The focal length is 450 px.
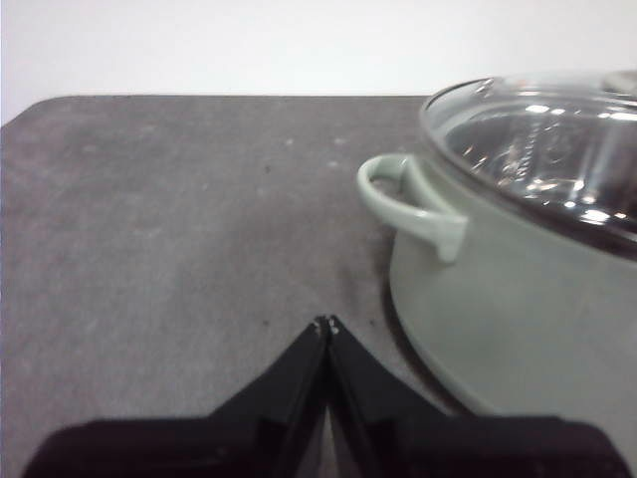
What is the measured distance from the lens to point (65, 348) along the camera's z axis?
28.8 centimetres

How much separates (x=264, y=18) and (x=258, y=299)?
519 mm

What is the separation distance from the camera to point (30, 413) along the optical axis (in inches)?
9.82

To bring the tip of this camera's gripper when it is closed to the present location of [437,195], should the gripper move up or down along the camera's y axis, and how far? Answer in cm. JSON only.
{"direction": "up", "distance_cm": 4.8}

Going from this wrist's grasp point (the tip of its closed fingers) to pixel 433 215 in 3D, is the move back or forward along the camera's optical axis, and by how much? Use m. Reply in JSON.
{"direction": "forward", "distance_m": 0.068}

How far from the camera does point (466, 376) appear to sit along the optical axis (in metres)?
0.230

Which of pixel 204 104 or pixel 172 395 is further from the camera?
pixel 204 104

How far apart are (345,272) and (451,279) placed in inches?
5.84

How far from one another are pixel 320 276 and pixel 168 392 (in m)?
0.140

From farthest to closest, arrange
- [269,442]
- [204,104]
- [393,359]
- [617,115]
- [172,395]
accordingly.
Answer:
1. [204,104]
2. [617,115]
3. [393,359]
4. [172,395]
5. [269,442]

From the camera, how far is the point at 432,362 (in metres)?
0.252

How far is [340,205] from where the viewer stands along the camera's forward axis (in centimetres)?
44.5

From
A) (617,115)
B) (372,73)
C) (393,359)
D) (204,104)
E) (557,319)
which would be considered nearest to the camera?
(557,319)

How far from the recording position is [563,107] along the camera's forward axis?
323 millimetres

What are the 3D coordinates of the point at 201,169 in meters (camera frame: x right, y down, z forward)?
(-0.139, -0.078, 0.505)

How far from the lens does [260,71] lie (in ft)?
2.388

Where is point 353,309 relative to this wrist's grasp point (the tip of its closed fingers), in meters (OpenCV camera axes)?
(0.020, 0.023, 0.191)

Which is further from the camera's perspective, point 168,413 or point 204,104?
point 204,104

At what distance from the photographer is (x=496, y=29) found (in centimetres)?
73.0

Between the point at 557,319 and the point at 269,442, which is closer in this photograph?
the point at 269,442

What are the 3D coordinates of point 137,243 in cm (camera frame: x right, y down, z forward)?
(-15.9, 0.3, 38.4)

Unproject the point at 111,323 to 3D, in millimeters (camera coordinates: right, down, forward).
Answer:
(-145, 57, 307)

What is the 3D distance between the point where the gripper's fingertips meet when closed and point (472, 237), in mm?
96

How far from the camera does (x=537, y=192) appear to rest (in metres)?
0.344

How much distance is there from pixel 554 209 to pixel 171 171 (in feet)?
1.382

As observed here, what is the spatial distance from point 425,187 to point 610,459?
0.177 metres

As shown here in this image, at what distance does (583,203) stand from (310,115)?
41.1 centimetres
